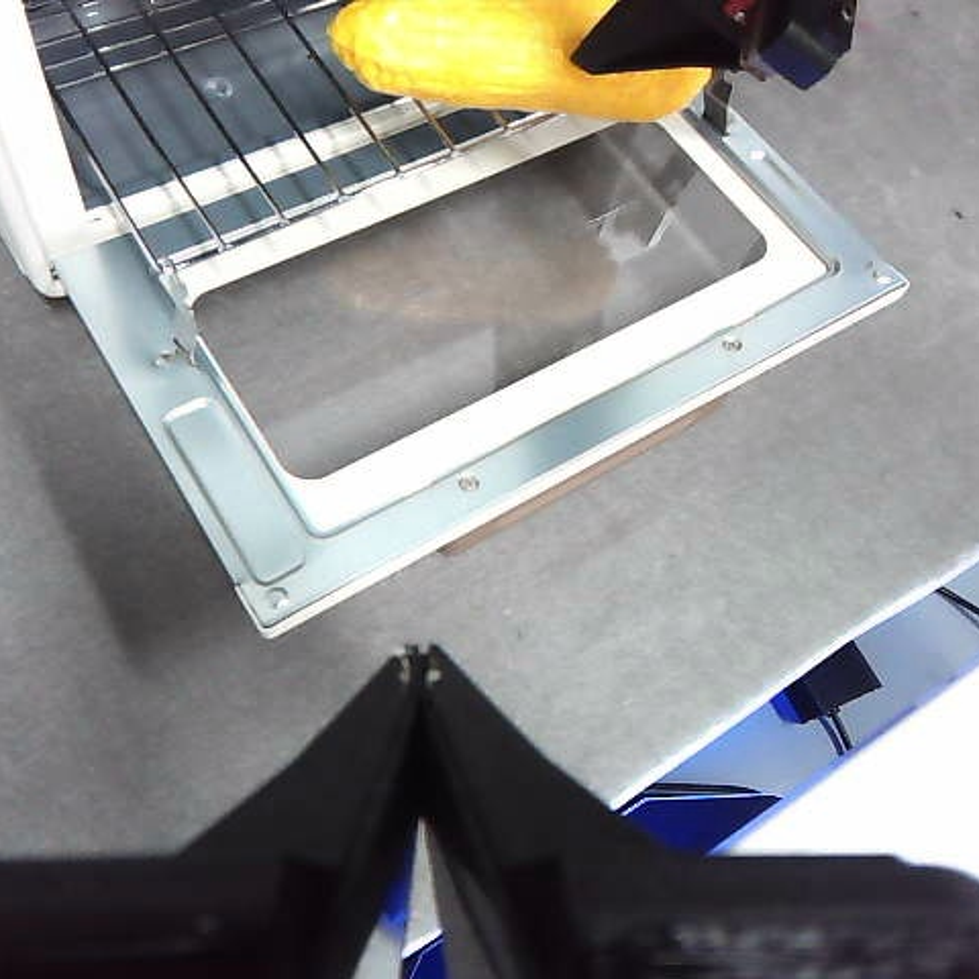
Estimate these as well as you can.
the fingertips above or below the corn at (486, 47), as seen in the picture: below
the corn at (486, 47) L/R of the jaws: right
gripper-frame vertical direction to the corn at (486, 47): up
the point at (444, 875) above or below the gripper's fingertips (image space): below
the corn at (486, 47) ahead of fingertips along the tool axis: 245 mm
